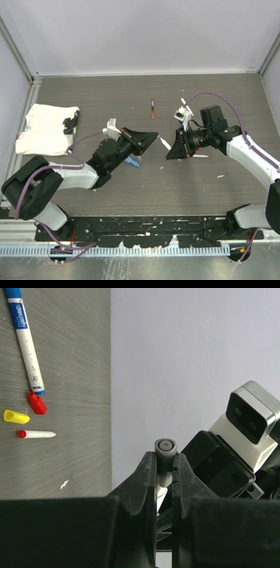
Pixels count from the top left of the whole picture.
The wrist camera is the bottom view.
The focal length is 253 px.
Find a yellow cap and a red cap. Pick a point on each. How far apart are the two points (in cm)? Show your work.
Yellow cap: at (15, 417), depth: about 27.9 cm
Red cap: at (37, 403), depth: about 31.8 cm
Difference in the image plane: about 2.0 cm
Depth difference = 31.8 - 27.9 = 3.9 cm
Distance = sqrt(difference in the image plane^2 + depth difference^2) = sqrt(2.0^2 + 3.9^2) = 4.4 cm
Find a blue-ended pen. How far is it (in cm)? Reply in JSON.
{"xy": [25, 337], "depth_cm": 29.2}
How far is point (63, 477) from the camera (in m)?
0.413
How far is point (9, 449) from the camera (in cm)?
28.2
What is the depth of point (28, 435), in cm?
30.6
